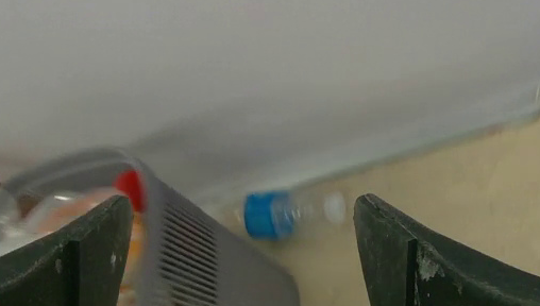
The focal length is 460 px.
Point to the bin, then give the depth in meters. (214, 296), 0.371 meters
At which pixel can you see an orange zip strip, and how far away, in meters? I don't see the orange zip strip anywhere in the frame.
